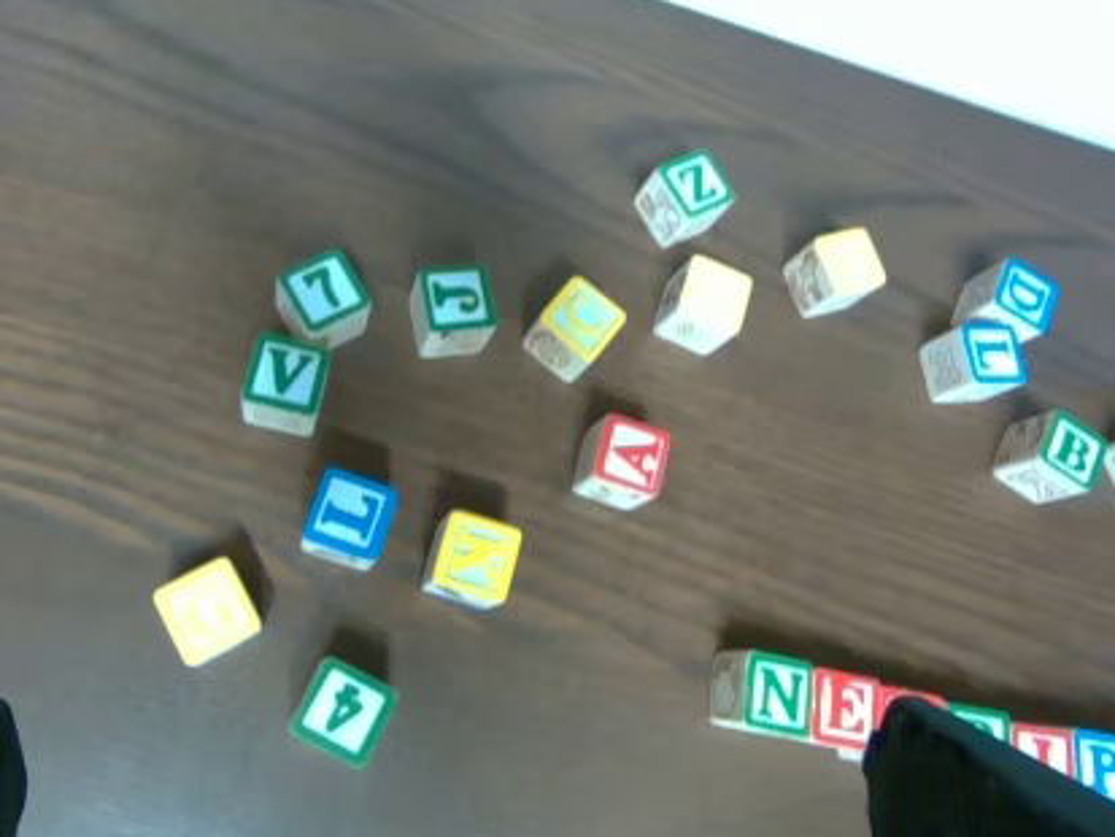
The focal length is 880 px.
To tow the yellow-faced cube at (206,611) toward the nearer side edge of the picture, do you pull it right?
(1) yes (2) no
2
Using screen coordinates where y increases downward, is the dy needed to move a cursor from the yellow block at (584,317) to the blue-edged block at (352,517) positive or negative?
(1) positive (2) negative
1
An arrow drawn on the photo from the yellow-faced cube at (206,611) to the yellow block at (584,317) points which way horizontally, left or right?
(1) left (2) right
2
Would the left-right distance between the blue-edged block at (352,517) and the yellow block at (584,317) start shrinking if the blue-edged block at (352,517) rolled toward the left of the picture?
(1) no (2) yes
1
